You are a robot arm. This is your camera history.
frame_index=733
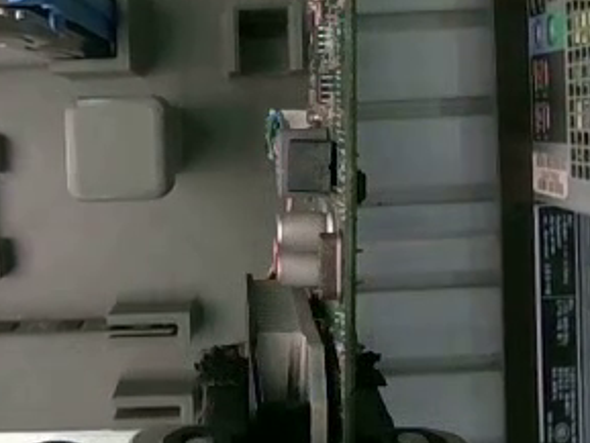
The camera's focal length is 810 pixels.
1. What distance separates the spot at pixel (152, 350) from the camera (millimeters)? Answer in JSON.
{"estimate_mm": 367}
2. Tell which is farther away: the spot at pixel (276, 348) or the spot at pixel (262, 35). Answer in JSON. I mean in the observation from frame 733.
{"estimate": "spot at pixel (262, 35)"}
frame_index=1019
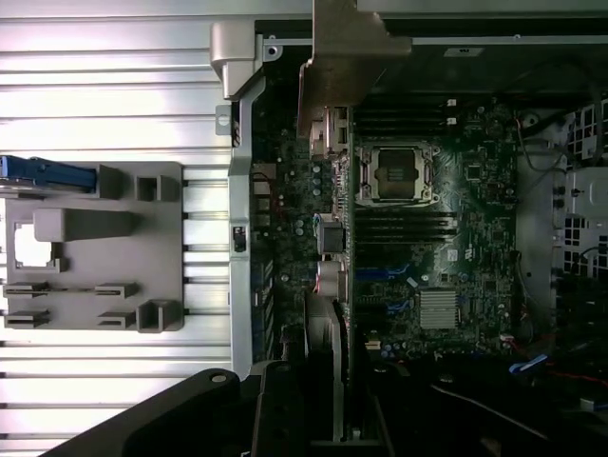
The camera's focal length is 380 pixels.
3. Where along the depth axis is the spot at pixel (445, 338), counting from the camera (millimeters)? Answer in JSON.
{"estimate_mm": 442}
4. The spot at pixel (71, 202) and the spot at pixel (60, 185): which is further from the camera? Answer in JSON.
{"estimate": "spot at pixel (71, 202)"}
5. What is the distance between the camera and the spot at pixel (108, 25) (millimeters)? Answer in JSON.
{"estimate_mm": 450}
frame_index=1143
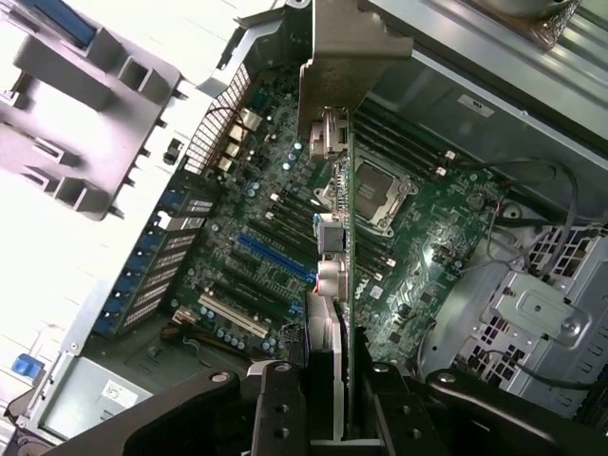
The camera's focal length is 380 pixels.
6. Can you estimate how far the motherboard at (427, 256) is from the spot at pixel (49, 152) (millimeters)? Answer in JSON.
{"estimate_mm": 443}
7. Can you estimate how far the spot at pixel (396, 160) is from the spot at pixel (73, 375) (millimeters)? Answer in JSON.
{"estimate_mm": 369}
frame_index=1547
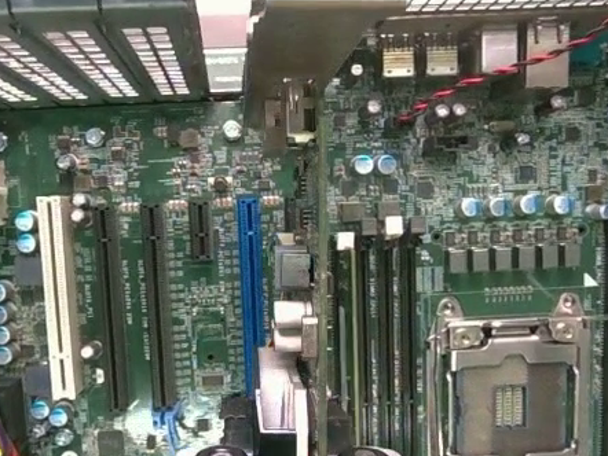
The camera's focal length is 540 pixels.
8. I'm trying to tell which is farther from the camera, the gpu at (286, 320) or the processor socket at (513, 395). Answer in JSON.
{"estimate": "processor socket"}
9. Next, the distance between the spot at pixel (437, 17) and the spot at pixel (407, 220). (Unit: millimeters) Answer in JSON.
{"estimate_mm": 78}
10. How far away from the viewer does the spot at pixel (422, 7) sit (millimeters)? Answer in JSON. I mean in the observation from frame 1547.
{"estimate_mm": 200}
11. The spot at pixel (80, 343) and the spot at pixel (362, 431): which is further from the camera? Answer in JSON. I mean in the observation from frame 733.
{"estimate": "spot at pixel (80, 343)"}
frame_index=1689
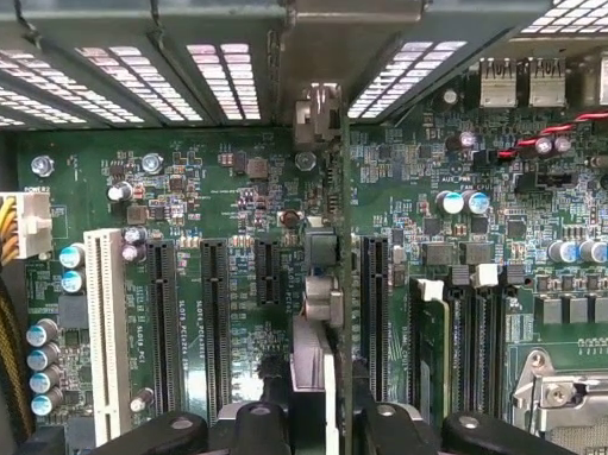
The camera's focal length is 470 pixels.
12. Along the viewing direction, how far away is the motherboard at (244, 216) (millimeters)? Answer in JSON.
{"estimate_mm": 180}
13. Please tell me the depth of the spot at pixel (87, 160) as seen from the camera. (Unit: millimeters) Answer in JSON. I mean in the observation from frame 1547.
{"estimate_mm": 225}
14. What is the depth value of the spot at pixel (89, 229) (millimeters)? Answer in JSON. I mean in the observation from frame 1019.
{"estimate_mm": 360}
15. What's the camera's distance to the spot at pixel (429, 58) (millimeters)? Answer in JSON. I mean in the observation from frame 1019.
{"estimate_mm": 336}
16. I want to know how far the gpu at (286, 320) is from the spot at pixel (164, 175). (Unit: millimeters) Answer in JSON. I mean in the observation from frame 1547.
{"estimate_mm": 123}
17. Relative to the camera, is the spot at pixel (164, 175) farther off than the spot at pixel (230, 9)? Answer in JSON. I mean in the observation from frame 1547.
{"estimate": true}
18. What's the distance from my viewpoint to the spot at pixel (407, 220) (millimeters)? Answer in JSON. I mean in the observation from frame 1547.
{"estimate_mm": 232}
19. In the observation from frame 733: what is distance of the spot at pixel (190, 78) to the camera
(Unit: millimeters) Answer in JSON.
{"estimate_mm": 355}
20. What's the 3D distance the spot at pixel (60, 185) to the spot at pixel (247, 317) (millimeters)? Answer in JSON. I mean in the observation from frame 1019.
{"estimate_mm": 234}
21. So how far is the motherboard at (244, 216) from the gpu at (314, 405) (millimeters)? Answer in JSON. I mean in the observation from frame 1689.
{"estimate_mm": 83}
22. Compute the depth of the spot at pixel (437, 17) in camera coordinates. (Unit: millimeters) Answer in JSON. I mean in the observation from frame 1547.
{"estimate_mm": 208}
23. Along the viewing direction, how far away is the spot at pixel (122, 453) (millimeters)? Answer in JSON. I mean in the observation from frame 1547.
{"estimate_mm": 229}
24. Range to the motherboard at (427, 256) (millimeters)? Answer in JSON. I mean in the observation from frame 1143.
{"estimate_mm": 429}
